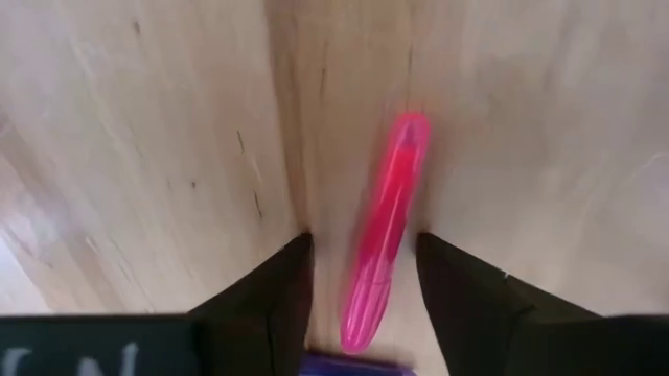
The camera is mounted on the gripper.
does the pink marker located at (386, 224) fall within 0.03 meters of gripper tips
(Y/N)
Y
